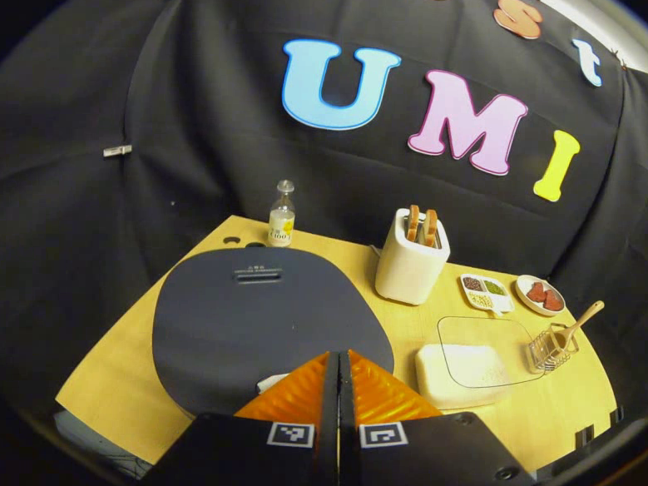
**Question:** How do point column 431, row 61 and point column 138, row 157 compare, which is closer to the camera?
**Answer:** Point column 431, row 61.

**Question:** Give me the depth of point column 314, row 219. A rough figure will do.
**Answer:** 795 mm.

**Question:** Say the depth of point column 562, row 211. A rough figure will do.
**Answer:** 681 mm.

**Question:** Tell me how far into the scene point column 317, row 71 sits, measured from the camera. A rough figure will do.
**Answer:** 579 mm.

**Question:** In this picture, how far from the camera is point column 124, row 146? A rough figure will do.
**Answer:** 598 mm.

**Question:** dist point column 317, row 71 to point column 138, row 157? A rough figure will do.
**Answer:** 622 mm.

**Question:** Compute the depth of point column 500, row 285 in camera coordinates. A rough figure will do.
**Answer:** 652 mm.

